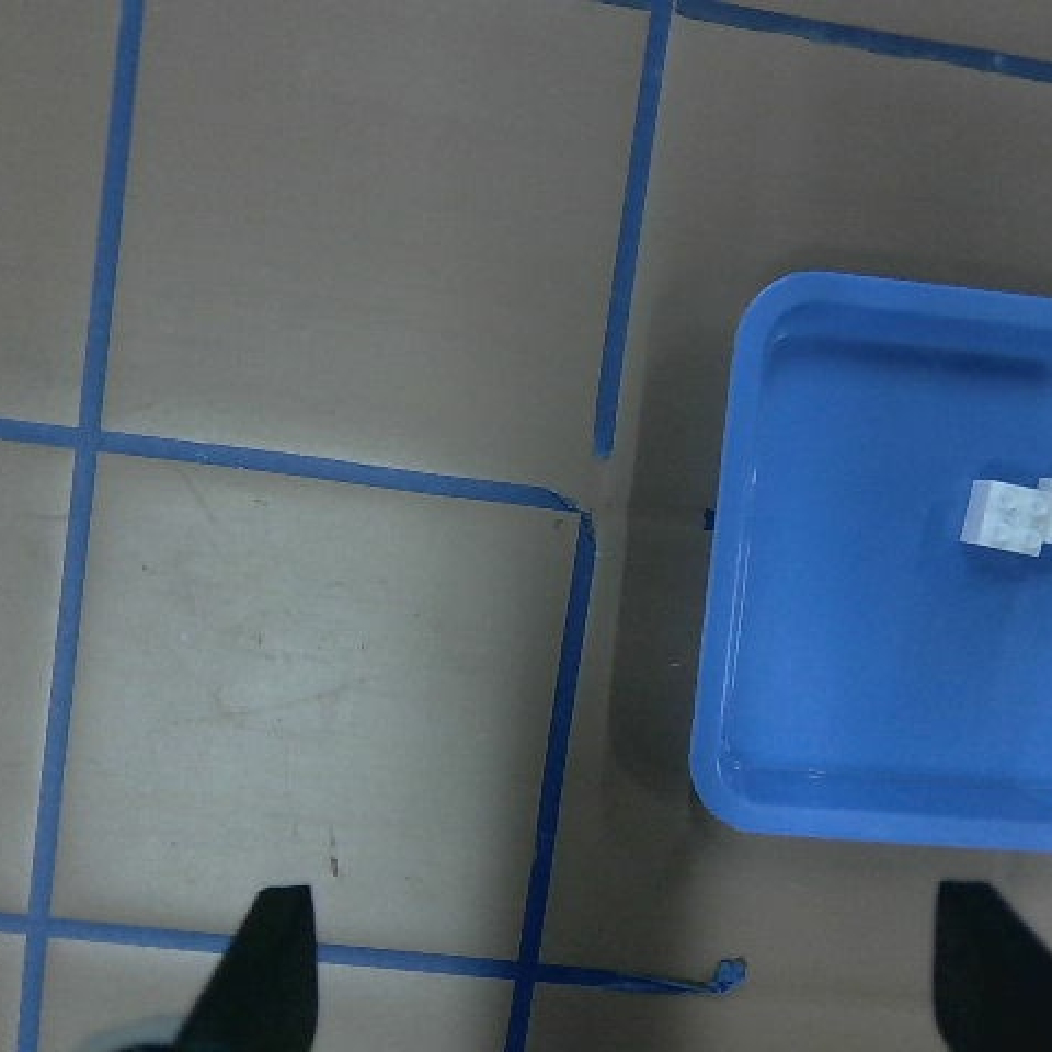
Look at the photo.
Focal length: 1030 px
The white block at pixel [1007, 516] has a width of 3.4 cm.
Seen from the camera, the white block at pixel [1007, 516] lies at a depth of 48.0 cm.
